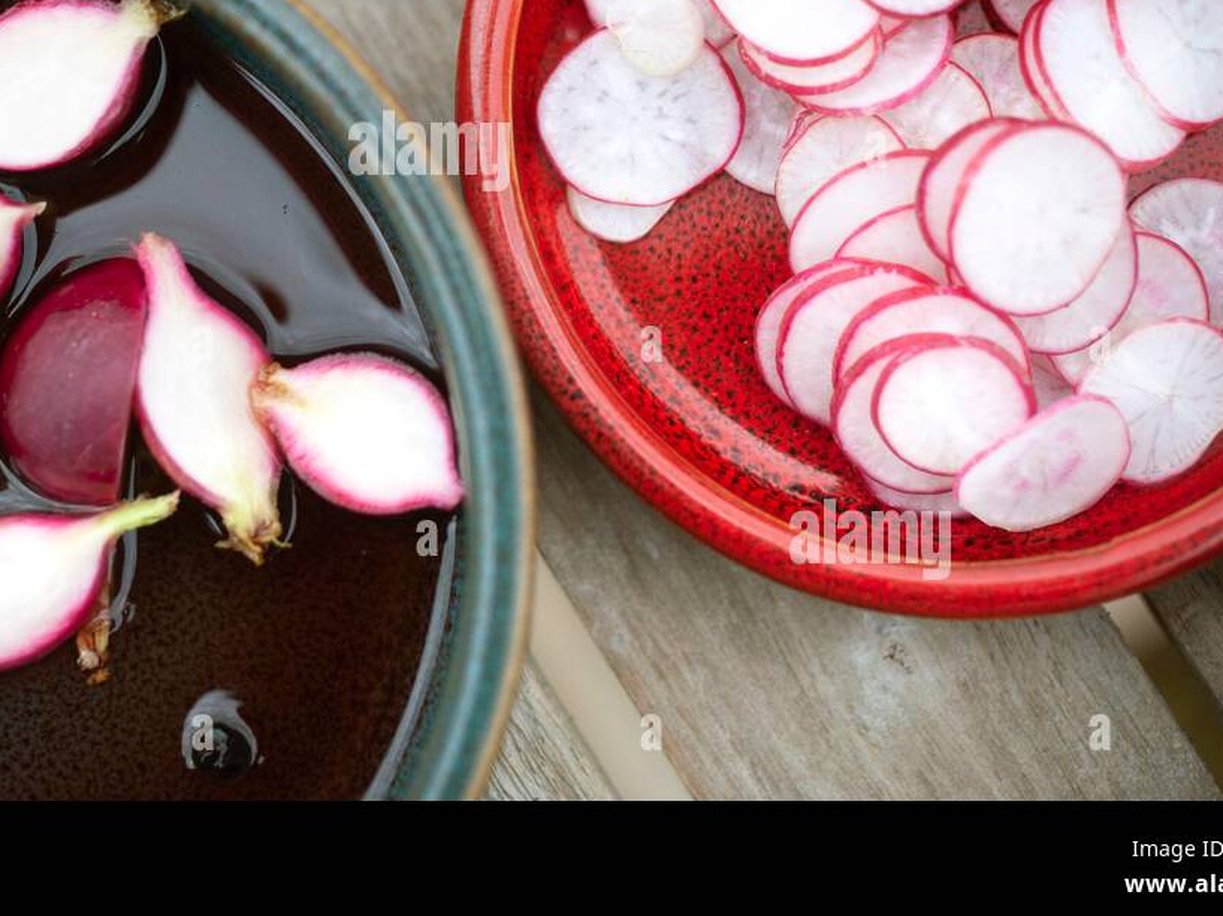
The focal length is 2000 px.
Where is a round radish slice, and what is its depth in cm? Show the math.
Pixel: (637, 124)
Opposite edges: (538, 115), (739, 135)
Size in the image = √((739 − 538)² + (135 − 115)²) = 202 px
Actual size ≈ 3.0 cm
Depth = focal length × actual size ÷ size in the image = 2000 × 3.0 ÷ 202 = 29.7 cm
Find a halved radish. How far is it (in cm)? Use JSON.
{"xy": [38, 84], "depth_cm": 27.6}
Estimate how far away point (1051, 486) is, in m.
0.286
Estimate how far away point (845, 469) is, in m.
0.302
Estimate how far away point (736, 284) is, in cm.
30.6
